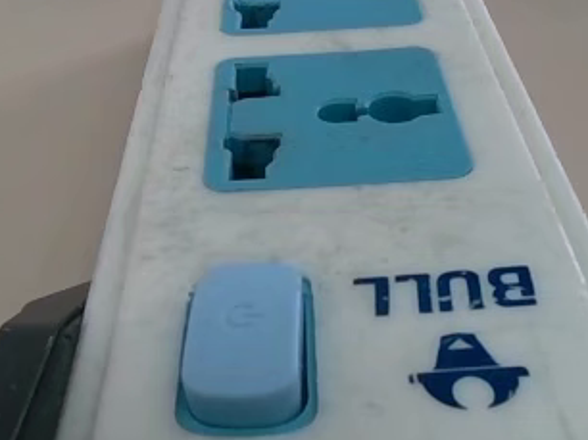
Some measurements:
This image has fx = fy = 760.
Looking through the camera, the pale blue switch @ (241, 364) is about 6 cm away.
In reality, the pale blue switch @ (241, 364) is 1 cm wide.
